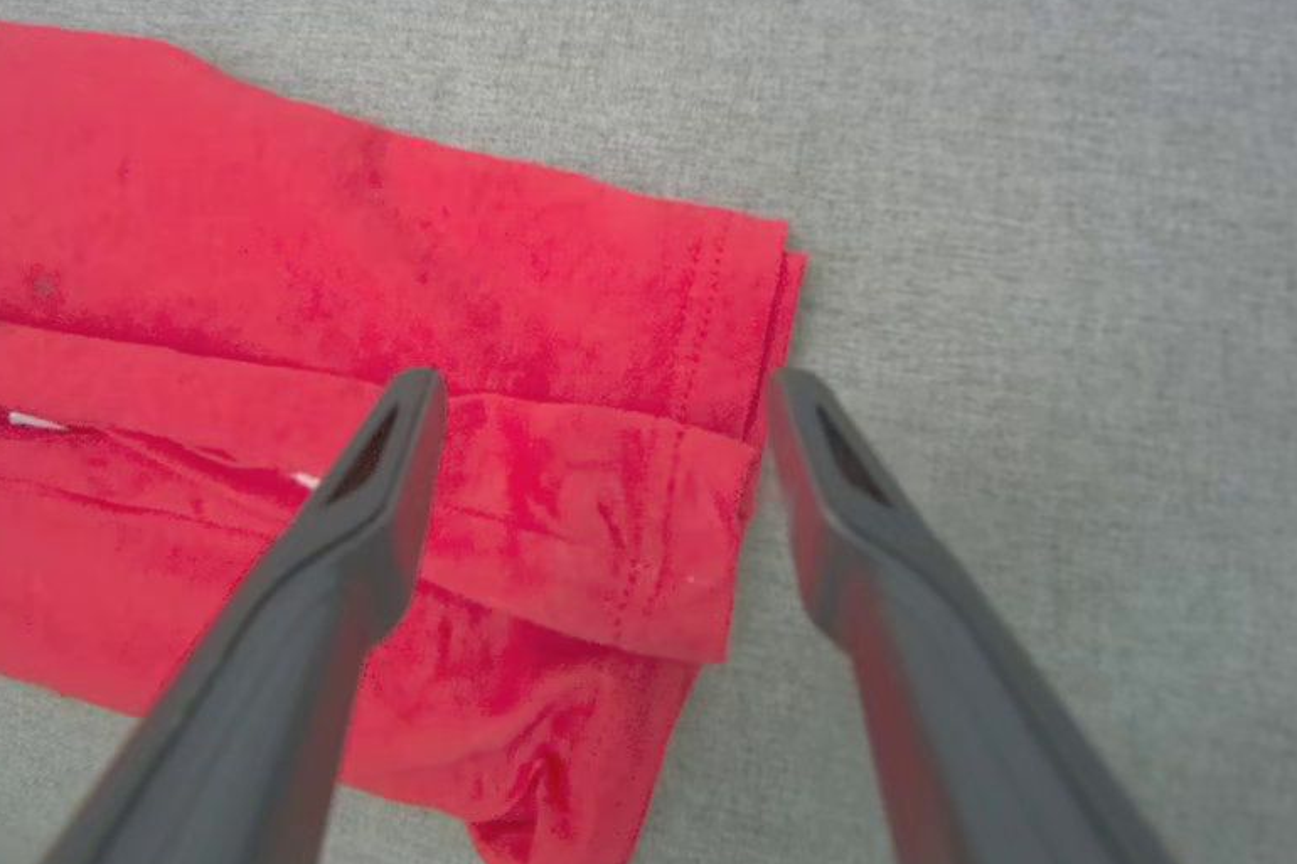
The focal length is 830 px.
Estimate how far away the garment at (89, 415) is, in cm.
18.9
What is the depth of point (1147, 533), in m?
0.15
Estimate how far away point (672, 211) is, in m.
0.17
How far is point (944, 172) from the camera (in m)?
0.17
